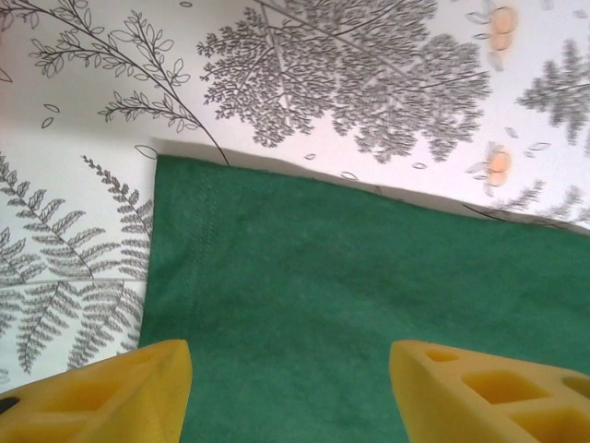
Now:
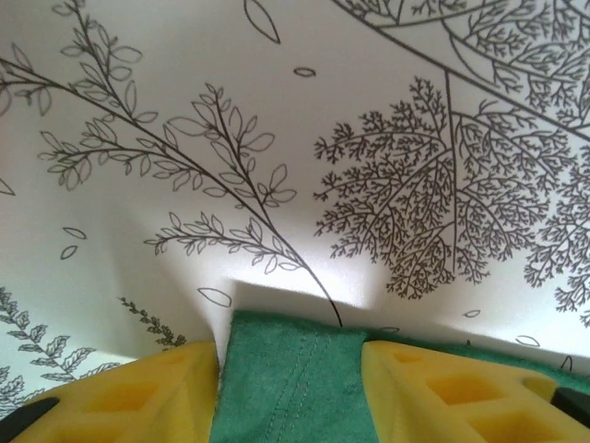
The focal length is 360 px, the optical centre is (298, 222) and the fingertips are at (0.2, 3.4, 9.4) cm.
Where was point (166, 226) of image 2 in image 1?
[112, 101]
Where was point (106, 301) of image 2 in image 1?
[72, 159]
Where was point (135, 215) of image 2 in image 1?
[91, 94]
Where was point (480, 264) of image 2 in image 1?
[306, 121]
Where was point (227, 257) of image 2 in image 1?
[152, 122]
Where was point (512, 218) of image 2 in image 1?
[317, 89]
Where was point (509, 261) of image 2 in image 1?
[323, 118]
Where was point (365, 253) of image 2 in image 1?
[236, 115]
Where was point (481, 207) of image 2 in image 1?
[298, 83]
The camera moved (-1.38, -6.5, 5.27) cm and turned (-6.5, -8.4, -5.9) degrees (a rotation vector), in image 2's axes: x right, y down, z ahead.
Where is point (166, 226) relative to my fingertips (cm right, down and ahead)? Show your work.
In image 1: (112, 101)
Lens distortion: small
Without the rotation = (112, 101) rotated by (6.5, 8.4, 5.9) degrees = (183, 47)
Shift in y = 47 - 226 = -179 px
Pixels from centre = 47 - 222 = -175 px
Depth = (focal length * move down - pixels from centre * move ahead) / shift = (360 * (-6.5) - (-175) * 5.27) / (-179) = (-2340 - (-922.25)) / (-179) = -1417.75 / (-179) = 7.9 cm
Right of the camera = (x - centre x) * depth / focal length = (166 - 298) * 7.9 / 360 = -2.9 cm
Down from the camera = (y - centre y) * depth / focal length = (226 - 222) * 7.9 / 360 = 0.1 cm
Offset = (right, down, depth) - fingertips = (-2.9, 0.1, 7.9) - (0.2, 3.4, 9.4) = (-3.1, -3.3, -1.5) cm
Would closing now pinch that exact spot? no
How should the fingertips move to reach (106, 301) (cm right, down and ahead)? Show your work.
In image 1: (72, 159)
Lens distortion: small
Without the rotation = (72, 159) rotated by (6.5, 8.4, 5.9) degrees = (144, 103)
Shift in y = 103 - 301 = -198 px
Pixels from centre = 103 - 222 = -119 px
Depth = (focal length * move down - pixels from centre * move ahead) / shift = (360 * (-6.5) - (-119) * 5.27) / (-198) = (-2340 - (-627.13)) / (-198) = -1712.87 / (-198) = 8.7 cm
Right of the camera = (x - centre x) * depth / focal length = (106 - 298) * 8.7 / 360 = -4.6 cm
Down from the camera = (y - centre y) * depth / focal length = (301 - 222) * 8.7 / 360 = 1.9 cm
Offset = (right, down, depth) - fingertips = (-4.6, 1.9, 8.7) - (0.2, 3.4, 9.4) = (-4.8, -1.5, -0.7) cm
Would closing now pinch that exact spot? maybe
